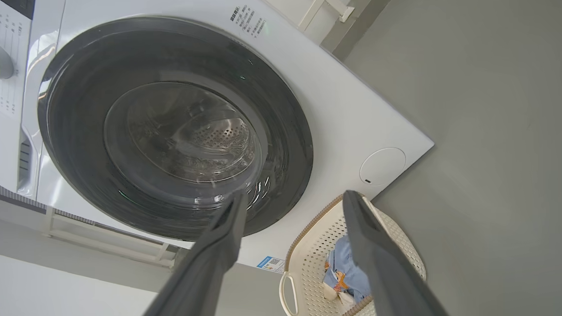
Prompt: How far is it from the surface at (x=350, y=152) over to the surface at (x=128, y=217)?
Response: 0.487 meters

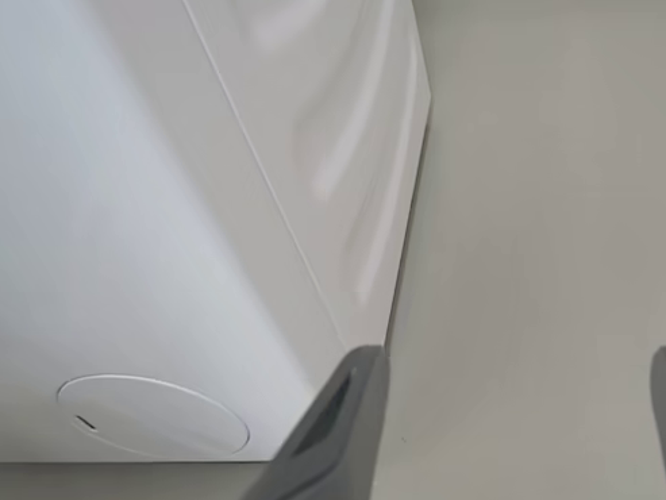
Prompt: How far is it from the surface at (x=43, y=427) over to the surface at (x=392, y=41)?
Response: 0.358 meters

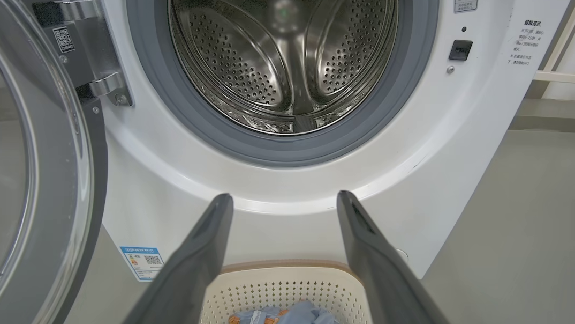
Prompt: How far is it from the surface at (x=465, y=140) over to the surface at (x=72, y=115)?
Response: 0.403 meters

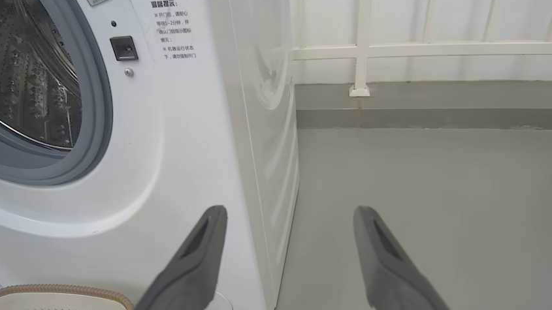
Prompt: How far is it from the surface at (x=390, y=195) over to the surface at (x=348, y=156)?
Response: 0.188 meters

